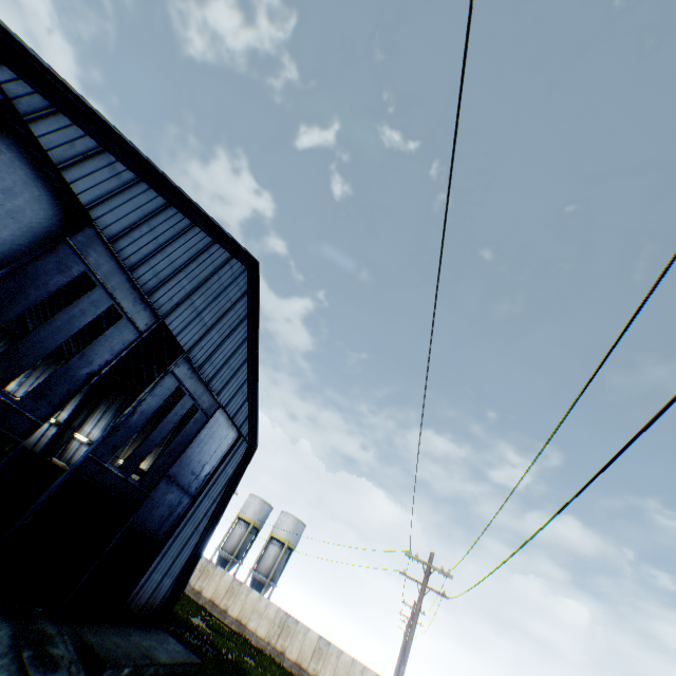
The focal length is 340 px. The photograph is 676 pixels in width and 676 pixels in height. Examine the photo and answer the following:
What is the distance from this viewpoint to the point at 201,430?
18641mm

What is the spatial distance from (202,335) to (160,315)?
112 inches

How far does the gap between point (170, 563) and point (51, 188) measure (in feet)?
64.8

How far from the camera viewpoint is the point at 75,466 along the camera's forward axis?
12914 millimetres

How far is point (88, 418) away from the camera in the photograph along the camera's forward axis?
1129 inches

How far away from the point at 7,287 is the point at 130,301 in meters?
3.72

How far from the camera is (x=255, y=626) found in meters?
34.5

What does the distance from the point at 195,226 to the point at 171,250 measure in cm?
168

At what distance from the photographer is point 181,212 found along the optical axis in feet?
47.2

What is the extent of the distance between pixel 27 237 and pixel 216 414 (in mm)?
12248

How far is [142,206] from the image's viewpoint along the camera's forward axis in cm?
1289

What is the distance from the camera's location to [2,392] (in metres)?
10.3

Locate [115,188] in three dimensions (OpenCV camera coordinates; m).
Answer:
(-7.83, -5.26, 11.91)

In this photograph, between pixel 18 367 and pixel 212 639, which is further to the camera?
pixel 212 639

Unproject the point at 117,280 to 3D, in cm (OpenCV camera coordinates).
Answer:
(-822, -215, 1261)

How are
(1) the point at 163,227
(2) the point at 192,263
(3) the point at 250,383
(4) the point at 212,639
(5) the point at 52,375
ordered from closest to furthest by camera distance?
(5) the point at 52,375, (1) the point at 163,227, (2) the point at 192,263, (3) the point at 250,383, (4) the point at 212,639

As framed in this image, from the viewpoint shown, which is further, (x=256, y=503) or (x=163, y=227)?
(x=256, y=503)

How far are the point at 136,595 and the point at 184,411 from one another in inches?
397

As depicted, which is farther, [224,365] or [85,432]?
[85,432]

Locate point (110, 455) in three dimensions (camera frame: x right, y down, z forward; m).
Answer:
(-9.51, 4.92, 14.12)

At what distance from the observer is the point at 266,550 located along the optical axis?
4472cm

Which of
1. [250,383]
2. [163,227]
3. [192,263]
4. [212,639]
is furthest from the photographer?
[212,639]

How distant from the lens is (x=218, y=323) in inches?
712
